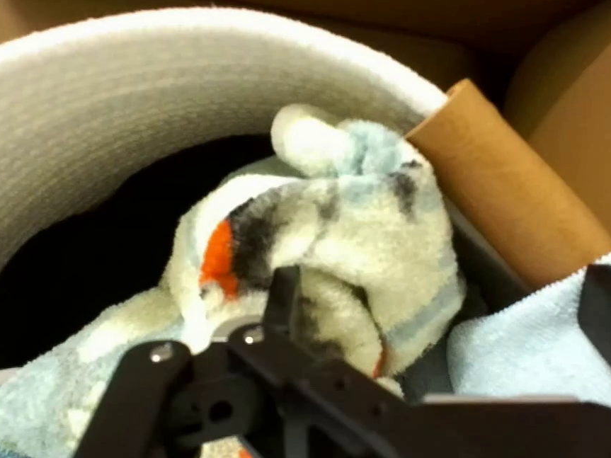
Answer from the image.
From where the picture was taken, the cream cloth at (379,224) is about 15.2 centimeters away.
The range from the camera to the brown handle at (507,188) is 14.9 centimeters.
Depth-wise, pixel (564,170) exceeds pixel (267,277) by 16.8 centimeters.
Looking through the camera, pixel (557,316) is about 14.7 centimeters away.
